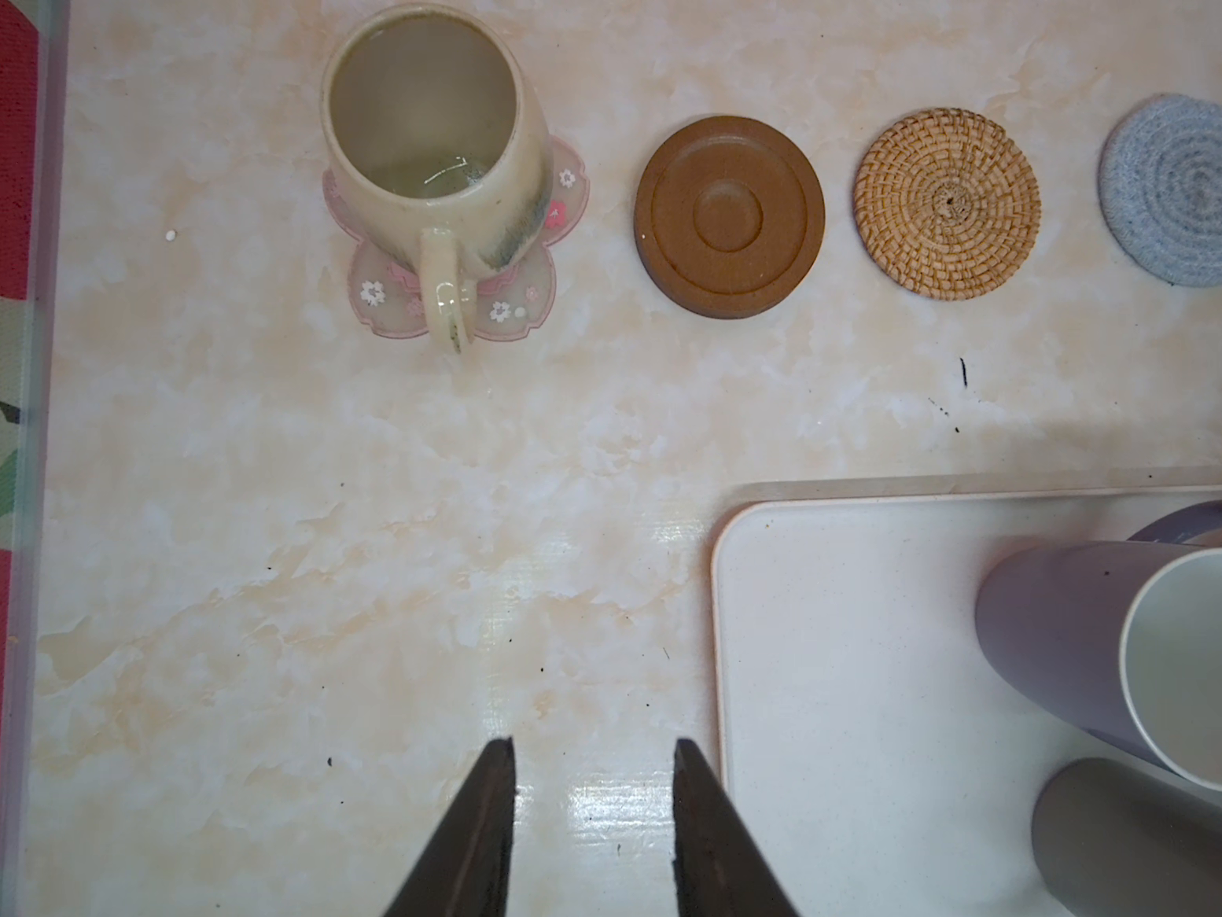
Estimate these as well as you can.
Input: I'd like to know the width of the dark brown disc at [731, 194].
Output: The dark brown disc at [731, 194] has a width of 4.3 inches.
Input: depth from camera for the lavender mug
Output: The camera depth at the lavender mug is 9.1 inches.
Input: Quick one: depth of the tray?
Output: Measured from the camera, the tray is 11.2 inches away.
